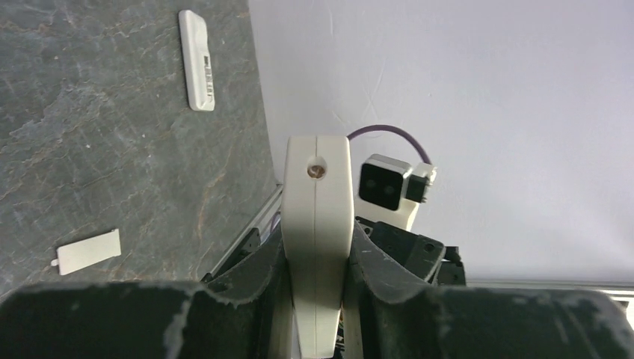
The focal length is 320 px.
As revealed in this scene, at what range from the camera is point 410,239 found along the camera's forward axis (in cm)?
26.3

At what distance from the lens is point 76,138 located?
0.281 metres

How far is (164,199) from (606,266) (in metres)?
0.969

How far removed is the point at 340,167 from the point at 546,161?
2.551ft

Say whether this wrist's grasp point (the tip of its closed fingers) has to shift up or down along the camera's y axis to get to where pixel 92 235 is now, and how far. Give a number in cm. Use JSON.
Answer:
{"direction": "down", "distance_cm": 3.2}

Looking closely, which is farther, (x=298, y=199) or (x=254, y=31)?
(x=254, y=31)

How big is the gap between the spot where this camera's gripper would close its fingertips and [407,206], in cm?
16.5

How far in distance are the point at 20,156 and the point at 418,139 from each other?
26.31 inches

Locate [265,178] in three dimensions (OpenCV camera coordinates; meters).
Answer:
(-0.126, -0.005, 0.724)

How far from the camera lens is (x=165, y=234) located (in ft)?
1.284

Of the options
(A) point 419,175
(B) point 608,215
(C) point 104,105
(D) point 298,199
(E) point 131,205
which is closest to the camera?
(D) point 298,199

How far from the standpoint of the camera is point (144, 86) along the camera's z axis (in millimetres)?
364

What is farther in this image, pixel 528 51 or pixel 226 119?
pixel 528 51

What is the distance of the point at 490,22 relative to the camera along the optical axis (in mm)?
627

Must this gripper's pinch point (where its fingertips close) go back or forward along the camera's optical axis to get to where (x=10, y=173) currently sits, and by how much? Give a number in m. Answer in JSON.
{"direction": "forward", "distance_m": 0.082}

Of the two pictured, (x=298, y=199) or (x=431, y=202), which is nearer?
(x=298, y=199)

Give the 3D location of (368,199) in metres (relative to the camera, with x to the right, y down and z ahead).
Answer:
(0.044, 0.018, 0.303)

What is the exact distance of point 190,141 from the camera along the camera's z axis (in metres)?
0.446

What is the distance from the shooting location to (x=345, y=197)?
94 millimetres

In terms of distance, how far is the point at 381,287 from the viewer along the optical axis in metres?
0.069

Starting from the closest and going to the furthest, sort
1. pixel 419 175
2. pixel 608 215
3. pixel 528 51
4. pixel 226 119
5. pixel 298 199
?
pixel 298 199
pixel 419 175
pixel 226 119
pixel 528 51
pixel 608 215

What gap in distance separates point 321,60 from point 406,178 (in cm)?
50.4

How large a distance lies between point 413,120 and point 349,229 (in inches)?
26.47

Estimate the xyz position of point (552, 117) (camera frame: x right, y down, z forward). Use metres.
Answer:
(0.482, -0.131, 0.669)

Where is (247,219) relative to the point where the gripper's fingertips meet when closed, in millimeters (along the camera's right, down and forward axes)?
(-141, 56, 473)

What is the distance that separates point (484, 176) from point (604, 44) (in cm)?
32.5

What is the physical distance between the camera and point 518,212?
2.479ft
